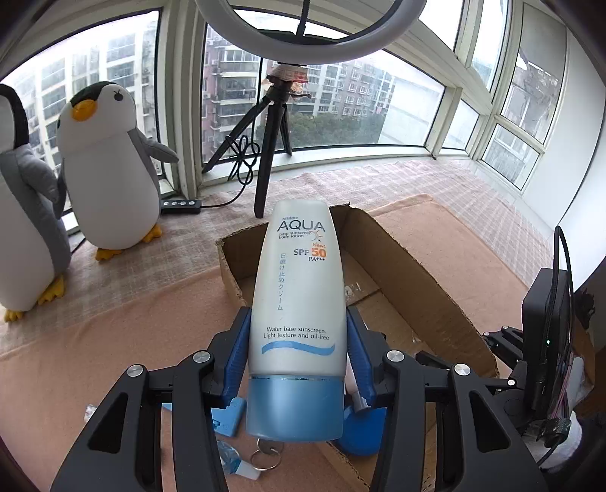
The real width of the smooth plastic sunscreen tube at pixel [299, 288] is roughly 1.7 in.
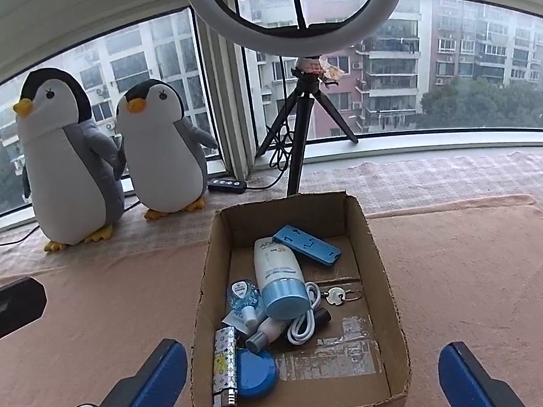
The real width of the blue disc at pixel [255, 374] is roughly 1.4 in.
